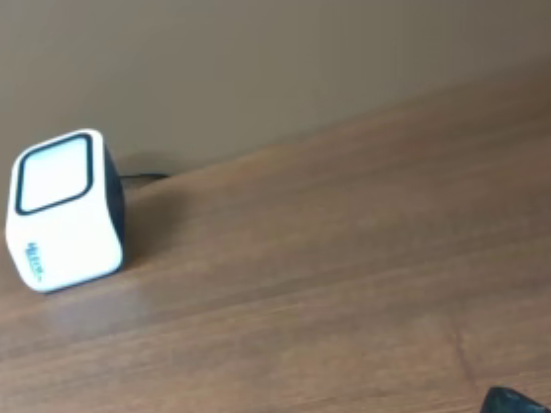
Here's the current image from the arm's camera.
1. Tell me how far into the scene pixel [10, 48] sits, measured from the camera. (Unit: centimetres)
~56.4 cm
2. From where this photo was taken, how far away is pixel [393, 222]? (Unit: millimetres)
~466 mm
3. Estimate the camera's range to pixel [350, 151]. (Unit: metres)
~0.576 m
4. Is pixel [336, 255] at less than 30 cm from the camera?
no
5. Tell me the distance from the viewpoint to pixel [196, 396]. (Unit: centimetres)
~36.9 cm
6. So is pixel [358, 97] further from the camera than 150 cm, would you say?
no
